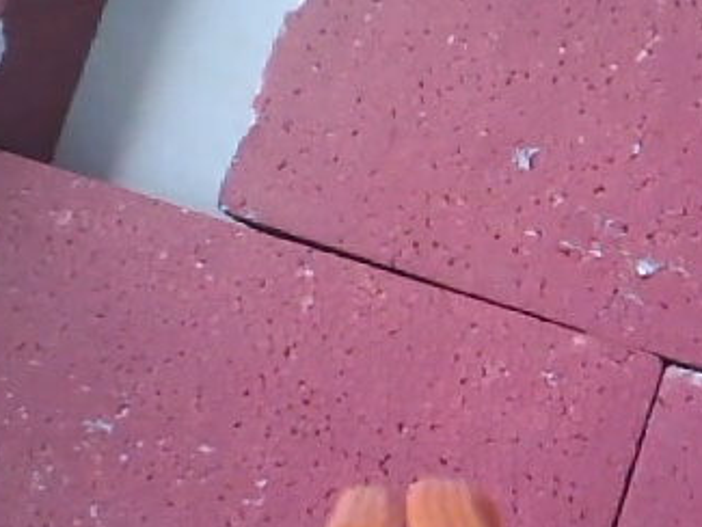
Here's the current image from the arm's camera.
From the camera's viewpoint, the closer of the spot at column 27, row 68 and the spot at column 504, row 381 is the spot at column 504, row 381.
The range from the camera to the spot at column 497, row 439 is 26.8 cm.
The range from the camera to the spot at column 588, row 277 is 27.1 cm.
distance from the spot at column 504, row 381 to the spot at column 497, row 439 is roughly 1.5 cm
